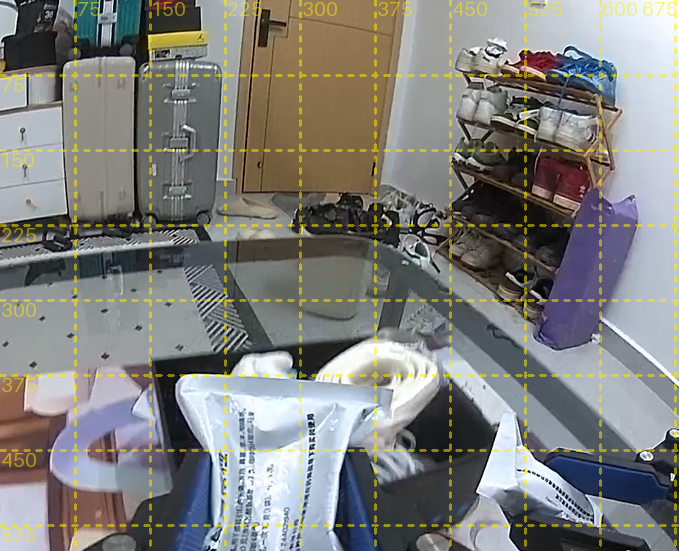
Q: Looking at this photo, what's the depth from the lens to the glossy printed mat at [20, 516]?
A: 0.6 feet.
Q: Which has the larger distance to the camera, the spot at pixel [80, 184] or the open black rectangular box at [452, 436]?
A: The spot at pixel [80, 184].
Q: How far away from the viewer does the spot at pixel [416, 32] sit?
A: 7.7 feet.
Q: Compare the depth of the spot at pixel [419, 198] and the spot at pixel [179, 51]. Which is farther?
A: The spot at pixel [419, 198].
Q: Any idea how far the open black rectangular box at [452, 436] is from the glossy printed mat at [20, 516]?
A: 0.9 feet.
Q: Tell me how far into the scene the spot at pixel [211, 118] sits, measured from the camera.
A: 5.6 feet.
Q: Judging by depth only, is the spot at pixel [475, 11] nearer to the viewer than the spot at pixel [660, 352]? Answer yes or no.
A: No.
